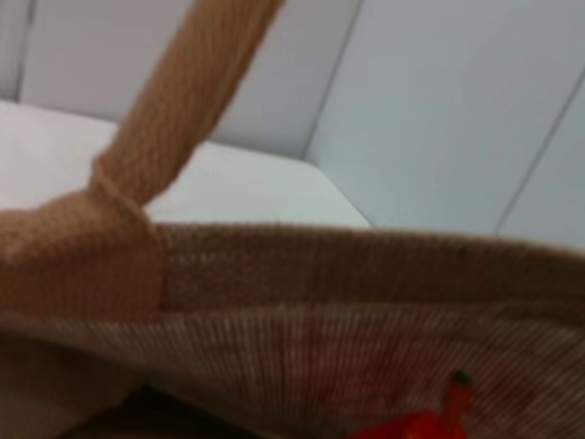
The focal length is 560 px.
Operator: What is the depth value of the spot at pixel x=254, y=192? [centimeters] Leave out the unit.
Robot: 63.8
Operator: I'd like the distance from the camera to the spot at pixel x=504, y=155. [centimeters] Leave out the unit.
Robot: 50.7
Operator: depth of the spot at pixel x=533, y=56
[centimeters] Leave out the unit.
Robot: 48.5
Operator: Under 40 centimetres from the camera, the spot at pixel x=235, y=135? Reply YES or NO.
Robot: NO
Operator: what is distance of the spot at pixel x=342, y=149 to the camera
[centimeters] Leave out the unit.
Robot: 77.5
Operator: How much distance separates the camera from the spot at pixel x=382, y=22? [centimeters] Leave out the unit.
Robot: 70.9
Operator: how far away is the spot at pixel x=75, y=119 from the camera in this shot
[centimeters] Leave out the unit.
Robot: 68.0
Operator: Give me the direct distance from the spot at pixel x=533, y=56 to the spot at pixel x=75, y=119. [centimeters] Leave out the unit.
Robot: 50.8
